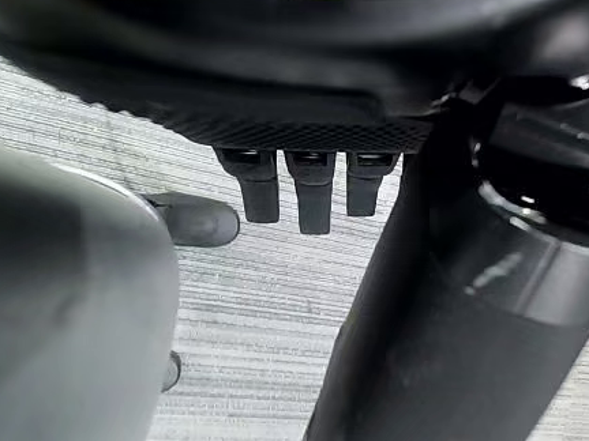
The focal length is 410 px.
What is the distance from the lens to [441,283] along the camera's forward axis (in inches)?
2.51

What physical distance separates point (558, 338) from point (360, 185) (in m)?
0.097

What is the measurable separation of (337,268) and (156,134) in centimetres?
30.7

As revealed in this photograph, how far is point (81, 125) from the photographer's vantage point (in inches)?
21.99

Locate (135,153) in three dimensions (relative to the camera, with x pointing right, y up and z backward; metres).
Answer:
(-0.198, 0.086, -0.568)

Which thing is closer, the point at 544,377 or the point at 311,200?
the point at 544,377

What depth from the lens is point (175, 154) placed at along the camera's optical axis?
22.52 inches

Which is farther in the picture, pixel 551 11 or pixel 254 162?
pixel 254 162

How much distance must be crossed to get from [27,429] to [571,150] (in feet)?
0.534

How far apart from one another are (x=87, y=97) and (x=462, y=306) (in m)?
0.068

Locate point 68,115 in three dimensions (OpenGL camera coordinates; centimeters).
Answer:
(-26.9, 12.8, -55.5)

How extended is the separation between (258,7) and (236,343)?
603mm

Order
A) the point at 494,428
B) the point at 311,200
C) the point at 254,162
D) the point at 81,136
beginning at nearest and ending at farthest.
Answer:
the point at 494,428 → the point at 254,162 → the point at 311,200 → the point at 81,136

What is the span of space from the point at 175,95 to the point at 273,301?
56.5cm

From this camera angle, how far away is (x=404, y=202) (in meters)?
0.074

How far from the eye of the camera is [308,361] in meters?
0.633

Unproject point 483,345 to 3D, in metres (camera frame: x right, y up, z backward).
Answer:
(0.031, -0.021, -0.064)

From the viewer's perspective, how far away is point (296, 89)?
0.202ft

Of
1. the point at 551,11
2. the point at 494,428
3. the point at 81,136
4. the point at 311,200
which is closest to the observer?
the point at 551,11

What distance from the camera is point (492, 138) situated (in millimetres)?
59

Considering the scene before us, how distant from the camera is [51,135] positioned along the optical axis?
0.557 meters

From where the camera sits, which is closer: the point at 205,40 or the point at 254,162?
the point at 205,40

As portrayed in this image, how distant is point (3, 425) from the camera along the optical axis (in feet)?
0.419
